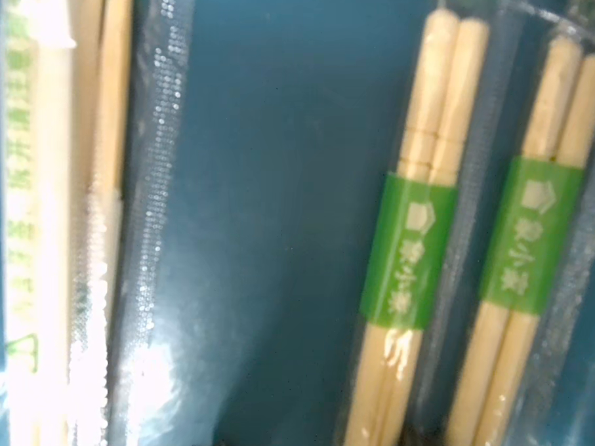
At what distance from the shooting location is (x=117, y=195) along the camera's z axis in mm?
85

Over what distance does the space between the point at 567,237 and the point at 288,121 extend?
0.063 metres

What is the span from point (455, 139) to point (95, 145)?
68mm

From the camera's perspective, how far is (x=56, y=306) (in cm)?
8.6

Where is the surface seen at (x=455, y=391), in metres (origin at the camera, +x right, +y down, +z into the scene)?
(0.035, 0.035, 0.097)

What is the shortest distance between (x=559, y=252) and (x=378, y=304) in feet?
0.129

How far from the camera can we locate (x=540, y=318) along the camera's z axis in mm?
92

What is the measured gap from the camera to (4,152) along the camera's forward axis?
8.1cm

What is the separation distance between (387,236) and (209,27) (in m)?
0.049

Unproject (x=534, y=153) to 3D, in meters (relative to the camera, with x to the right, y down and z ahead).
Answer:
(0.047, -0.013, 0.086)

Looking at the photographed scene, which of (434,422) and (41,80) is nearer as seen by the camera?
(41,80)

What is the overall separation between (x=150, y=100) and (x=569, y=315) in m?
0.096

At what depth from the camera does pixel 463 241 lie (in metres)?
0.092

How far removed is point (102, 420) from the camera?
0.094 metres

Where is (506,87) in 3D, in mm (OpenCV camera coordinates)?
(41, -25, 85)

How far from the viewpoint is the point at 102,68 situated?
80 mm

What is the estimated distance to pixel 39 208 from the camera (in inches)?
3.23

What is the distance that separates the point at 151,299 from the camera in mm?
90

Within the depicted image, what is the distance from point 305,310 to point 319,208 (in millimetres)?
20
